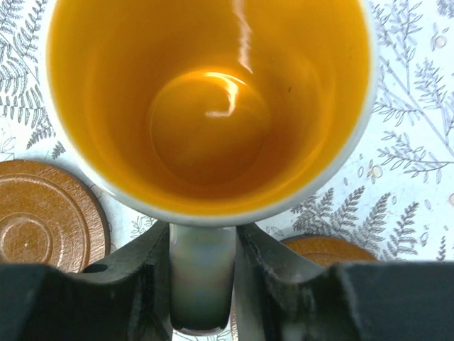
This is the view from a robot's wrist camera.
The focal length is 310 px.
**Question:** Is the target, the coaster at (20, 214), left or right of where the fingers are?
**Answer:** left

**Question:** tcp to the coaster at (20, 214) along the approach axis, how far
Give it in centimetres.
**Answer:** 2.3

